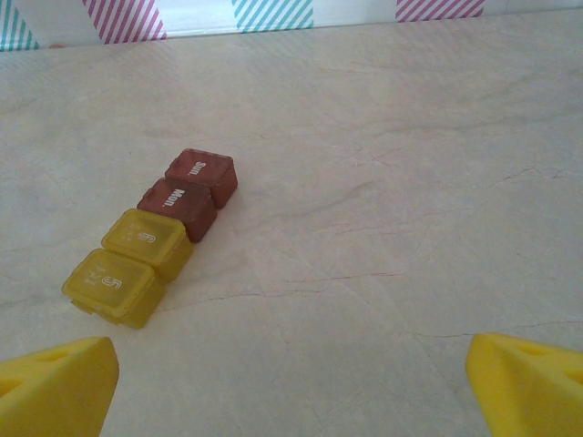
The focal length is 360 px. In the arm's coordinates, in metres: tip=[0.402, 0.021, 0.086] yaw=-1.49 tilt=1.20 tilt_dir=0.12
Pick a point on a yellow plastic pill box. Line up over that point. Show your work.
Yellow plastic pill box: at (152, 238)
Where the gripper would land: (309, 424)
Gap right in the image ≈ -0.079 m
Gap up in the image ≈ 0.084 m
Image right, in the arm's axes = (cos(yaw), sin(yaw)) = (cos(-1.49), sin(-1.49)) = (0.081, -0.997)
Image up, in the arm's axes = (-sin(yaw), cos(yaw)) = (0.997, 0.081)
Move = gap right * image right + gap up * image up = -0.079 * (0.081, -0.997) + 0.084 * (0.997, 0.081) = (0.077, 0.086) m
Target = tip + move = (0.402, 0.021) + (0.077, 0.086) = (0.479, 0.107) m
Distance to move = sqrt(0.077^2 + 0.086^2) = 0.115 m
Already lined up (within 0.02 m)? 0.115 >= 0.02, so no
